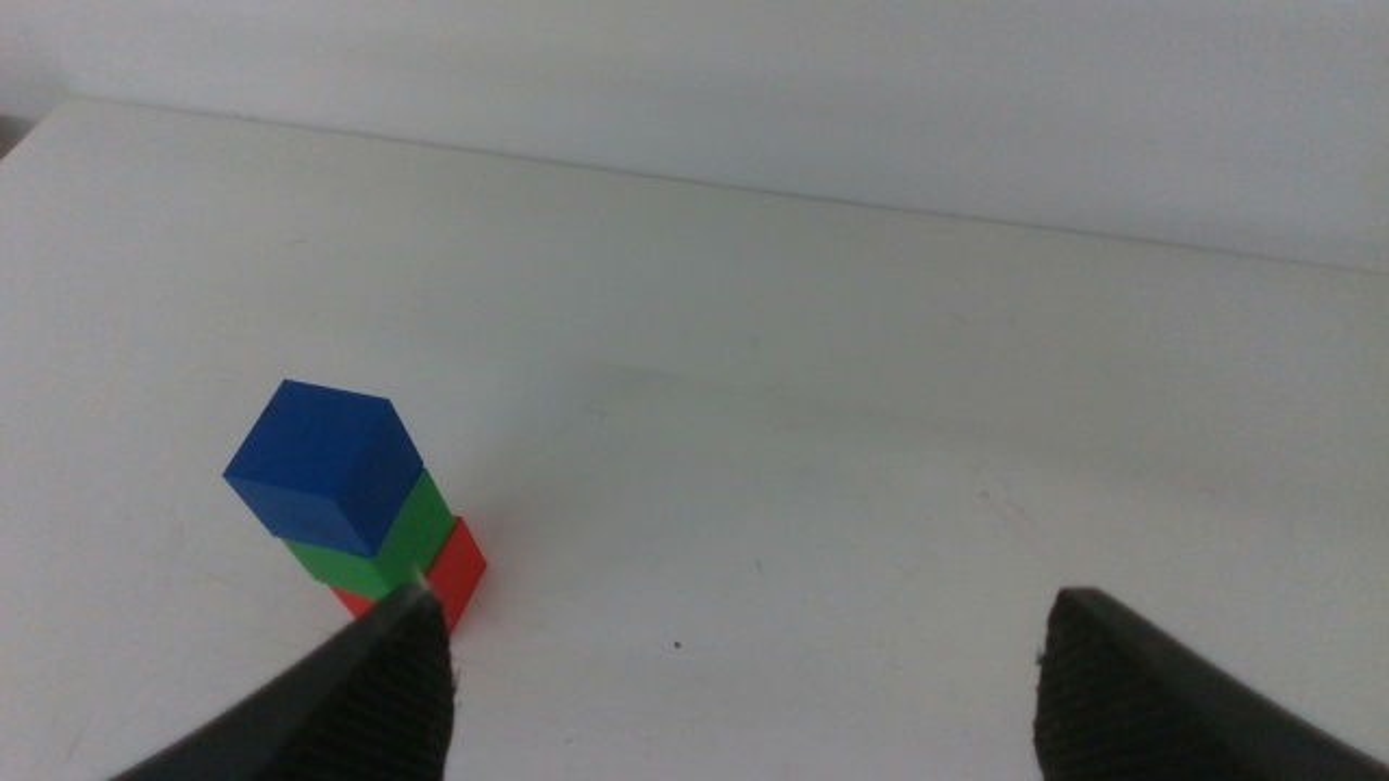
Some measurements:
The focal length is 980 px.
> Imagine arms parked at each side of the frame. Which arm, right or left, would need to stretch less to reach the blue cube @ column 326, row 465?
Left
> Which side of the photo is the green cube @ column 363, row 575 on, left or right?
Left
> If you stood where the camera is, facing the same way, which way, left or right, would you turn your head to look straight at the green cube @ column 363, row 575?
Left
